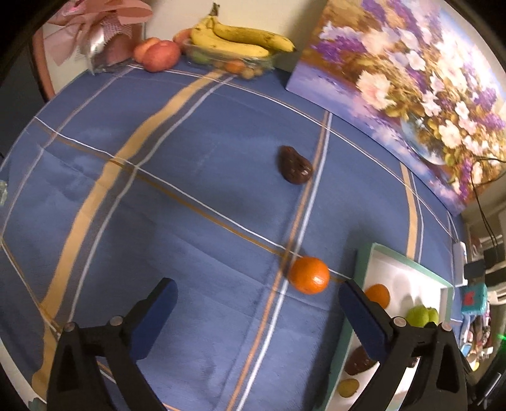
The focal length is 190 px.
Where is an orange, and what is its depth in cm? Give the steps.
Location: (308, 274)
Edges: (301, 291), (318, 258)
Span in the image = sqrt((318 - 301)^2 + (291 - 258)^2) = 37 px
Real span ≈ 3.3 cm
Distance from the camera = focal length * real span / span in the image = 190 * 3.3 / 37 = 16.9 cm
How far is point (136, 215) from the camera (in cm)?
16.7
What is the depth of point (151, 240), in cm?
16.4
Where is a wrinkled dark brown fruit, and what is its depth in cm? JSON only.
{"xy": [296, 168], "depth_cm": 20.5}
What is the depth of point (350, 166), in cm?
25.8
